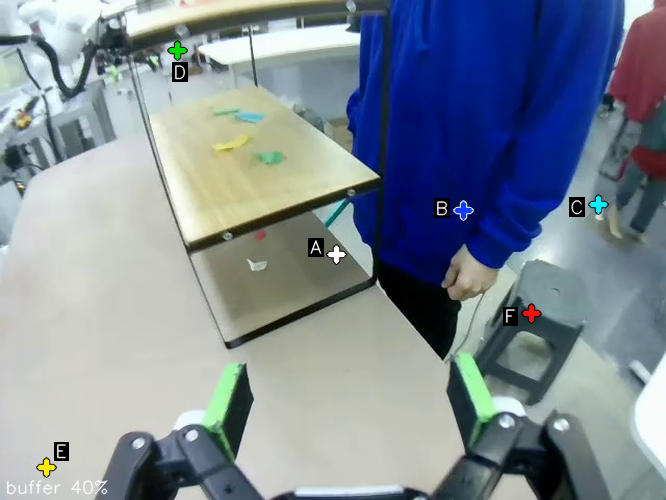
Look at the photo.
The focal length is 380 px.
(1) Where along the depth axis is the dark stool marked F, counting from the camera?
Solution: ~98.6cm.
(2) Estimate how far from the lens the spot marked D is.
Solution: ~464.3cm.
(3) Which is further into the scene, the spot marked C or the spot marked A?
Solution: The spot marked C.
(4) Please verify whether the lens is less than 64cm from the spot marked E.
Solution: Yes.
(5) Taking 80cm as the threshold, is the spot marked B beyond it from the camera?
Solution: No.
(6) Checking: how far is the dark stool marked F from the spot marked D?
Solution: ~569.6cm.
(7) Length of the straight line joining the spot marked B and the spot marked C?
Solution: ~216.9cm.
